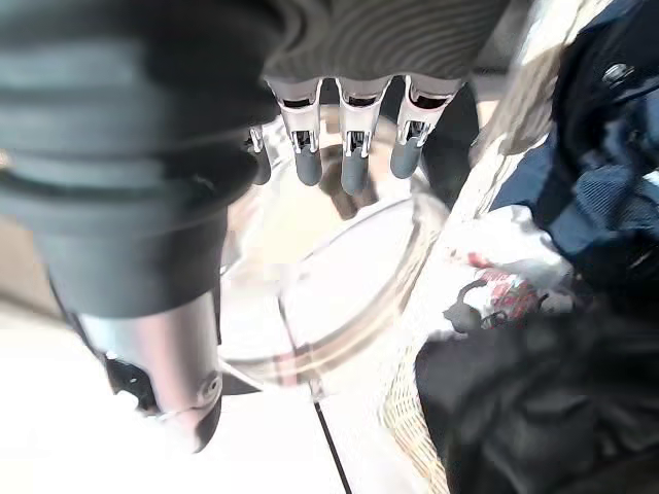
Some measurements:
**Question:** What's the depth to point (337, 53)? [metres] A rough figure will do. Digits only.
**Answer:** 0.07

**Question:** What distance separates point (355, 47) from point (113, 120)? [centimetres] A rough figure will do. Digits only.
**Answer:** 5

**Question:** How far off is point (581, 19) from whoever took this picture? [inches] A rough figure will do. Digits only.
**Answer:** 7

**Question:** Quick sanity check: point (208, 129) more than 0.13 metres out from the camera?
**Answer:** Nope

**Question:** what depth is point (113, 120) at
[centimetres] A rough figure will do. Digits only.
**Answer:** 5

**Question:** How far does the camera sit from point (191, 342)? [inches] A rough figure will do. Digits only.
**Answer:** 3

